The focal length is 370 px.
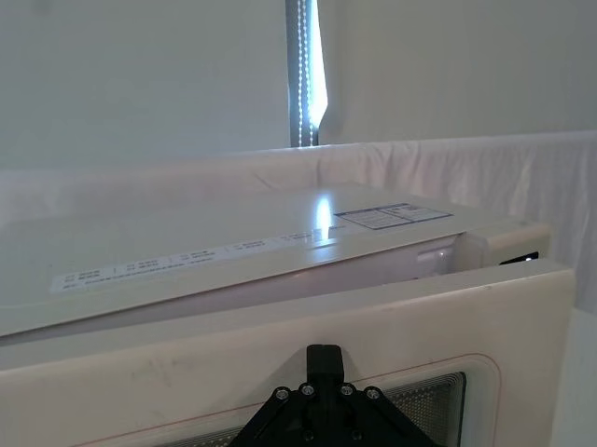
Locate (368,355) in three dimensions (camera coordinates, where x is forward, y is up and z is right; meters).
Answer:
(0.179, -0.064, 0.033)

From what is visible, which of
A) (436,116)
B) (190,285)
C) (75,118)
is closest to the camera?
(190,285)

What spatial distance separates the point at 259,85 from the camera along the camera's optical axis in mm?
742

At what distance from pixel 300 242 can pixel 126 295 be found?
125 mm

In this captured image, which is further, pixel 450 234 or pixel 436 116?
pixel 436 116

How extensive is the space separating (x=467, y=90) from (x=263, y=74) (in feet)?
1.686

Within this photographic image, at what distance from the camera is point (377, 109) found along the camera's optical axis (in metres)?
0.844

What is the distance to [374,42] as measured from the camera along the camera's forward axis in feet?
2.604

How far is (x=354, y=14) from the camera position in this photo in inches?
29.93

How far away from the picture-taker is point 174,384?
0.525 ft

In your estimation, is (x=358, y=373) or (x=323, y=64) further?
(x=323, y=64)

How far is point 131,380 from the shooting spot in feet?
0.511

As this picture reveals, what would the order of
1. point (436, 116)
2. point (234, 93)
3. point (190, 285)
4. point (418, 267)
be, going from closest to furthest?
point (190, 285)
point (418, 267)
point (234, 93)
point (436, 116)

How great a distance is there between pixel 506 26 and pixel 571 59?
25.3 centimetres

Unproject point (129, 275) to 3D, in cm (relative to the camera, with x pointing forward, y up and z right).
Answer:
(22.3, -3.1, -10.5)

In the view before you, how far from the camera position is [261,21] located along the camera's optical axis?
71.2 cm

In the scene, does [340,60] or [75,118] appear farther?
[340,60]

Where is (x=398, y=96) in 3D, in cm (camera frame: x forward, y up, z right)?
(85.3, 29.5, 22.4)

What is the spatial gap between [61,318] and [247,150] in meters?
0.615

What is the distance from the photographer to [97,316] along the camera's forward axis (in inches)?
7.14

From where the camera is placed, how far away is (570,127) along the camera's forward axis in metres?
1.057

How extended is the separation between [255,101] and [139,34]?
0.763 feet

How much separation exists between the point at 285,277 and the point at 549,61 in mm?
1103
